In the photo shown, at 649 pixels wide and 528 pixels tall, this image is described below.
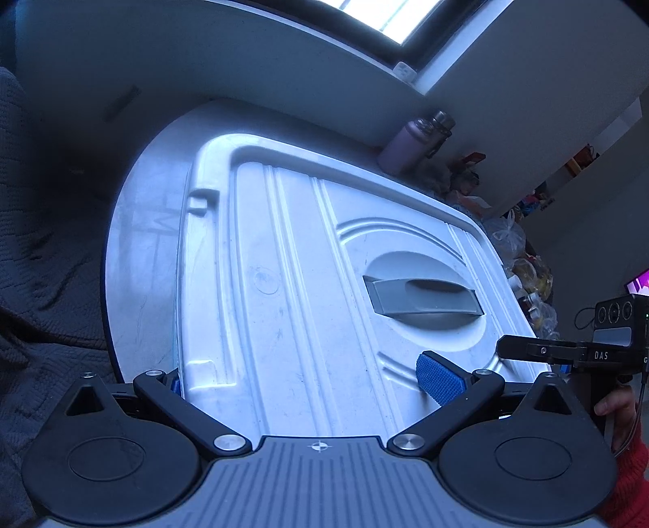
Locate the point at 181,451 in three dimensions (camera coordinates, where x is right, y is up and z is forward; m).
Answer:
(-0.029, -0.035, 0.052)

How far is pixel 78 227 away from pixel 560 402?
34.07 inches

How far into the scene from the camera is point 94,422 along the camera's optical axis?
0.06m

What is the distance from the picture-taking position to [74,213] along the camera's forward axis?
581 mm

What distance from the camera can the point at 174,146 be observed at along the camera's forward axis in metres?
0.47

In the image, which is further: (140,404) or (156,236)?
(156,236)

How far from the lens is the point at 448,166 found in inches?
36.99

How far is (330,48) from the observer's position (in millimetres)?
569

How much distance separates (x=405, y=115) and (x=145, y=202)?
724 millimetres

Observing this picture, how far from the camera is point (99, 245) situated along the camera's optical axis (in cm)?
59.2

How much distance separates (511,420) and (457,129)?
98.8 cm

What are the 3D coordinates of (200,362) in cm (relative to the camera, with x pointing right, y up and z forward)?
(-4.1, -2.7, 9.5)

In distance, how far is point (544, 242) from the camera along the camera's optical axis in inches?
71.68

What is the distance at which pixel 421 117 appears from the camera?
2.522 feet

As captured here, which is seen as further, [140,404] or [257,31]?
[257,31]

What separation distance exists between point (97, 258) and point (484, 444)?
2.537 ft

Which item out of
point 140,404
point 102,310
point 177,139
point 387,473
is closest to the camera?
point 387,473

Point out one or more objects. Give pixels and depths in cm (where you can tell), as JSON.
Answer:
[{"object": "pale round table", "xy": [138, 260], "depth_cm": 34.7}, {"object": "dark knitted cloth", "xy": [37, 284]}, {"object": "grey recessed handle", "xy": [422, 299]}, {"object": "white ribbed storage-box lid", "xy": [292, 284]}, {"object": "purple bottle", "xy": [402, 150], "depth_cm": 76.3}]
